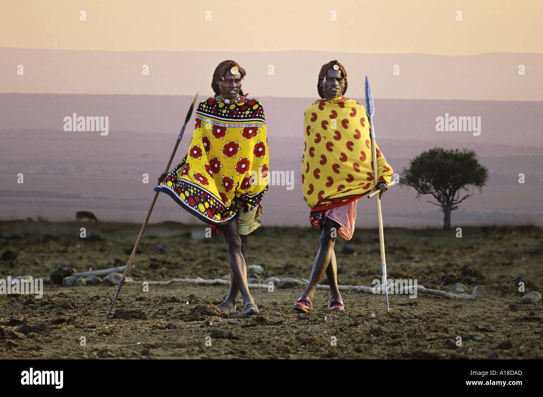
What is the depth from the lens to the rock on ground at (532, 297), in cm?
707.8
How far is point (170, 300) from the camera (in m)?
7.199
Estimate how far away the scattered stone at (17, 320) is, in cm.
562.1
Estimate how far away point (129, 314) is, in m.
5.996
